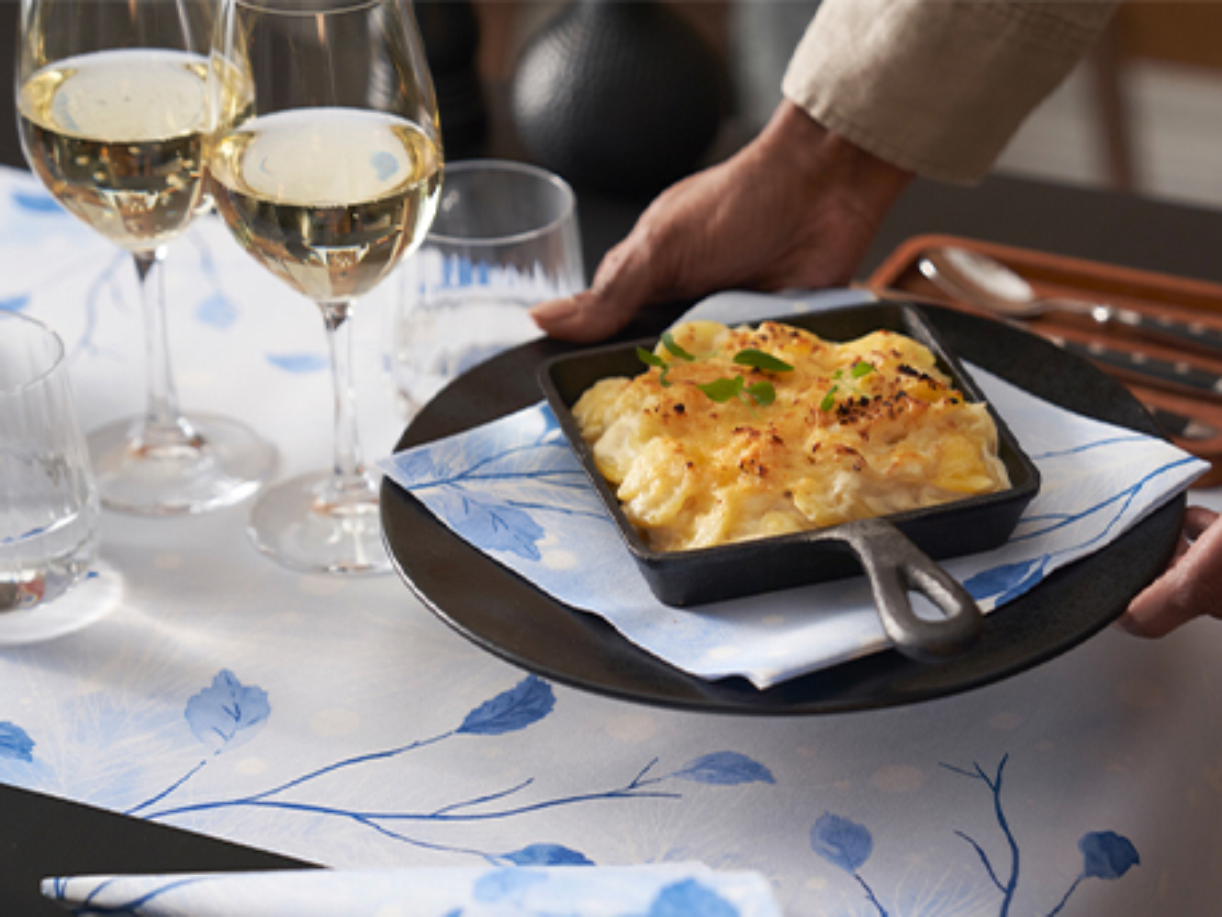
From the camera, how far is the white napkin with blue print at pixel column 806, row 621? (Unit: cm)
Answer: 75.1
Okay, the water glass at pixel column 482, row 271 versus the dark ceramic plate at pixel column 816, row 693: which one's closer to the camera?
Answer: dark ceramic plate
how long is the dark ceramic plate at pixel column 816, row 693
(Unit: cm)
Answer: 25.6
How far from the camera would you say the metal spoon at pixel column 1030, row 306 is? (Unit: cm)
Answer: 100.2
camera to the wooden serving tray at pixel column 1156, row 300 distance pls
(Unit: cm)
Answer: 101.1
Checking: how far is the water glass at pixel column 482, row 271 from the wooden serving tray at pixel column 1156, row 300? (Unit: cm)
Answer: 30.2
